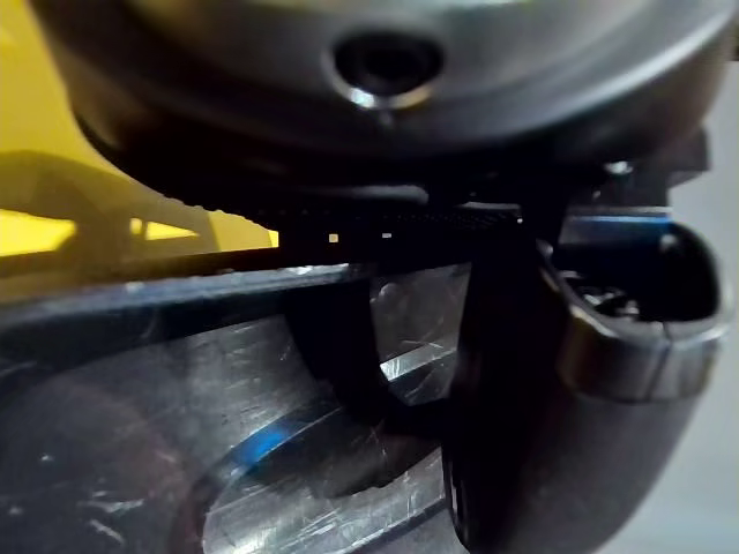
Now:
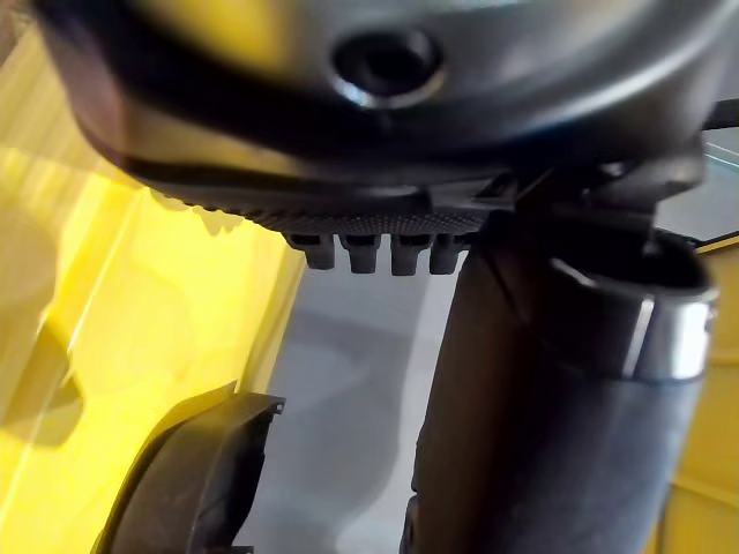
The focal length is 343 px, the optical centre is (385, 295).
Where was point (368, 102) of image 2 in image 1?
moved
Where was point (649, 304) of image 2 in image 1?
moved
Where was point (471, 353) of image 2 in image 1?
on the gripper
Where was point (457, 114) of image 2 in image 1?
on the gripper
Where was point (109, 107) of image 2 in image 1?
moved
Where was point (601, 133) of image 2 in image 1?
on the gripper
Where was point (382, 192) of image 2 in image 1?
on the gripper
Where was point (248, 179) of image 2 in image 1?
on the gripper
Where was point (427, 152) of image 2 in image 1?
on the gripper
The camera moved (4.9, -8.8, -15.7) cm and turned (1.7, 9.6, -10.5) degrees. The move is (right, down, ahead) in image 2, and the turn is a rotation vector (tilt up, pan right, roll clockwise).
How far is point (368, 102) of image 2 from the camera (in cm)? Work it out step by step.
In image 1: it moved, so can't triangulate
Depth by eye ~ 4.3 cm
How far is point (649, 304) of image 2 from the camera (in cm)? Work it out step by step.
In image 1: it moved, so can't triangulate
Depth by eye ~ 4.4 cm
